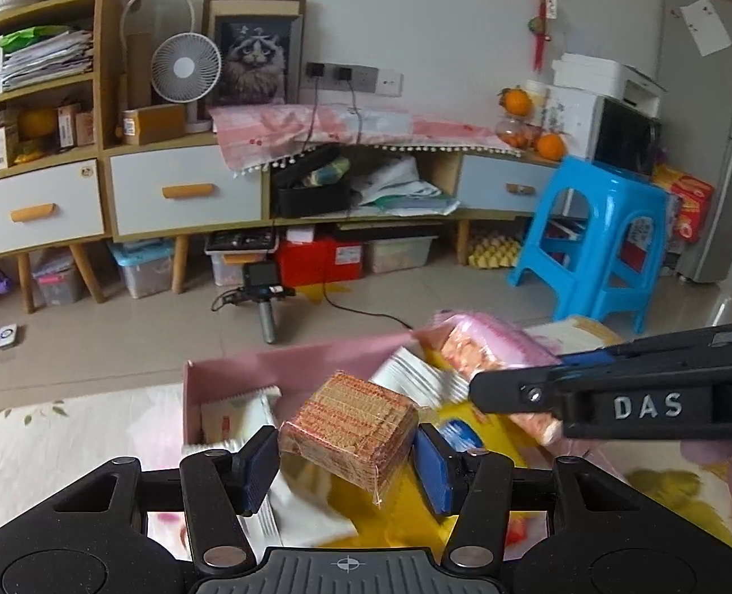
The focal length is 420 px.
**the depth at the pink box at (x=259, y=373)?
Options: 0.443 m | 0.304 m**
0.304 m

**For my depth test, please say which of the blocky wafer pack at (x=350, y=437) and the surface at (x=492, y=478) is the farther object.
Options: the blocky wafer pack at (x=350, y=437) | the surface at (x=492, y=478)**
the blocky wafer pack at (x=350, y=437)

**How far would I have to move to get from the surface at (x=618, y=31) to the pink box at (x=259, y=373) in a straight line?
Options: 2.032 m | 1.160 m | 0.662 m | 3.559 m**
2.032 m

**So how far away from us is the surface at (x=396, y=212) in this picture?
Options: 2.070 m | 1.108 m**
1.108 m

**What distance is the surface at (x=248, y=95) from the camera at?
Options: 0.521 m | 1.069 m**
1.069 m

**What's the camera depth reading for the surface at (x=339, y=438)?
Options: 0.137 m | 0.235 m**
0.137 m

